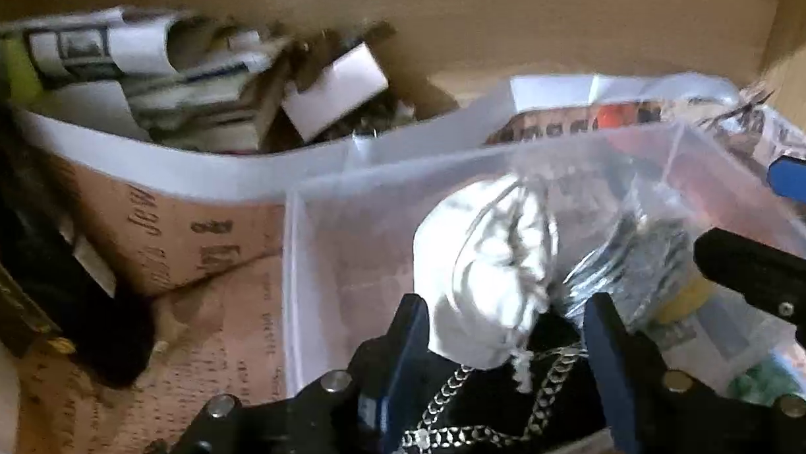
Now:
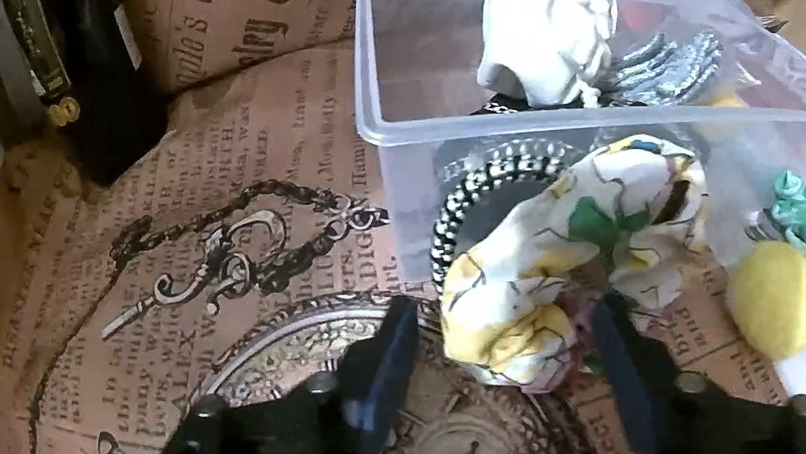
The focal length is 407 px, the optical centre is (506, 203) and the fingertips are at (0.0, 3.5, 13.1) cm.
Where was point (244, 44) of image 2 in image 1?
[204, 264]
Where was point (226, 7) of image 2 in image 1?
[175, 239]
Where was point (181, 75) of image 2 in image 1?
[156, 285]
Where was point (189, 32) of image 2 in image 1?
[150, 255]
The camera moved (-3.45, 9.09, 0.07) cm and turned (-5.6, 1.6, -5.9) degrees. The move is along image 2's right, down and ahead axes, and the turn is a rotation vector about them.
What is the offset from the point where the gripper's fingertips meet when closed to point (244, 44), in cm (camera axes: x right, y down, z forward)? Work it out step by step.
Same point in image 1: (204, 264)
Lens distortion: too large to triangulate
Depth by eye ≈ 18.6 cm
Right of the camera ≈ -15.2 cm
Down from the camera ≈ -9.2 cm
Offset = (right, down, depth) − fingertips = (-15.2, -9.2, 18.6) − (0.0, 3.5, 13.1) = (-15.2, -12.7, 5.5) cm
Between the fingers? no
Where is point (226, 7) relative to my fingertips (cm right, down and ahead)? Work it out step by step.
Same point in image 1: (175, 239)
Lens distortion: too large to triangulate
Depth by eye ≈ 16.2 cm
Right of the camera ≈ -15.2 cm
Down from the camera ≈ -10.6 cm
Offset = (right, down, depth) − fingertips = (-15.2, -10.6, 16.2) − (0.0, 3.5, 13.1) = (-15.2, -14.1, 3.1) cm
Between the fingers? no
